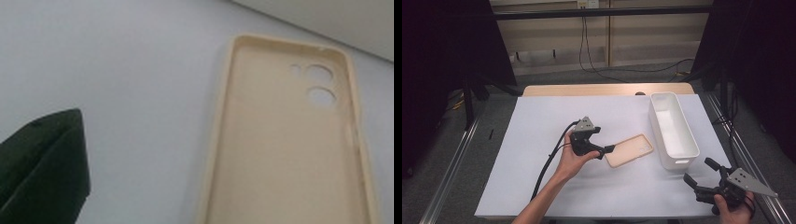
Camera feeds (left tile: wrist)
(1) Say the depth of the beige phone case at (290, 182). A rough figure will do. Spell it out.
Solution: Nineteen centimetres.
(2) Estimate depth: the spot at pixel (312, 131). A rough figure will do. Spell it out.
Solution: Twenty-one centimetres.
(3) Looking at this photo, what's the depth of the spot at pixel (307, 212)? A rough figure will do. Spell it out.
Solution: Eighteen centimetres.
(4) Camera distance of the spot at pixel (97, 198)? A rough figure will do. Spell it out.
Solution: Eighteen centimetres.
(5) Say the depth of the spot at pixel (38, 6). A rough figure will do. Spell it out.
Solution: Twenty-seven centimetres.
